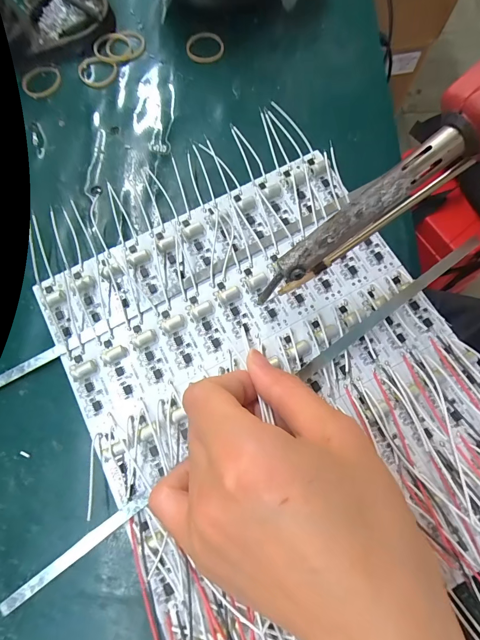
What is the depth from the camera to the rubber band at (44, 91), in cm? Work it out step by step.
Edge pixels: (21, 82), (61, 82)
True size across the view ≈ 3.1 cm
Apparent size = 61 − 21 = 40 px
Focal length ≈ 320 px
Depth = focal length × true size ÷ apparent size = 320 × 3.1 ÷ 40 = 24.8 cm
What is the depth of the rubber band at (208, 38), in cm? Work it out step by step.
Edge pixels: (185, 48), (224, 48)
True size across the view ≈ 3.0 cm
Apparent size = 224 − 185 = 39 px
Depth = focal length × true size ÷ apparent size = 320 × 3.0 ÷ 39 = 24.6 cm
